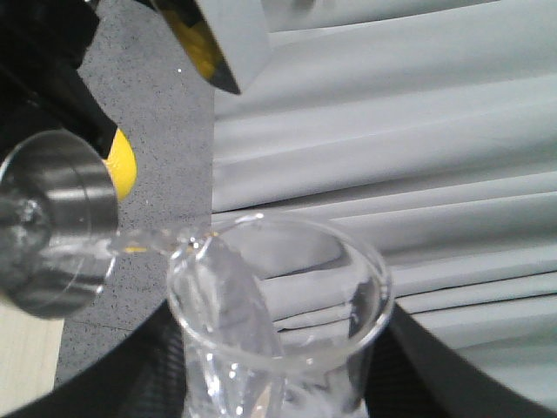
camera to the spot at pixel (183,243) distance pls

3.1 inches.

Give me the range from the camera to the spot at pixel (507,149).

25.3 inches.

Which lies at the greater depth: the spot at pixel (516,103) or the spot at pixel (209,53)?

The spot at pixel (516,103).

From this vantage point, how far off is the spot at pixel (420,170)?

26.5 inches.

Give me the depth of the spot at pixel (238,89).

5.8 inches.

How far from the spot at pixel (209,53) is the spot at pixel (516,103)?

26.4 inches.

